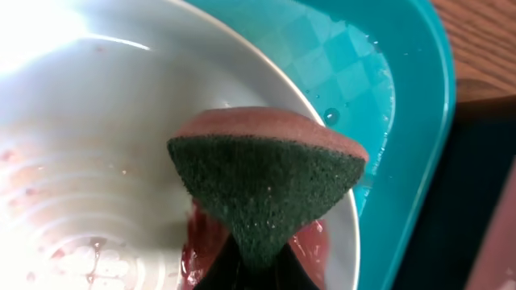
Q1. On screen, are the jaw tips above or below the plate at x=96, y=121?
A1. Below

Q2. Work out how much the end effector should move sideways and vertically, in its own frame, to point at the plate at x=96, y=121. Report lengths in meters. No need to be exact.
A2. Left by 0.05 m, up by 0.04 m

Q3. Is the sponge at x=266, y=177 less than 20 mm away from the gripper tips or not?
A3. No

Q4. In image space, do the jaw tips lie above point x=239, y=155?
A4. No

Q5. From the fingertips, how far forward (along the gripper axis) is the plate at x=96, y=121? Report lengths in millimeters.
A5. 6 mm

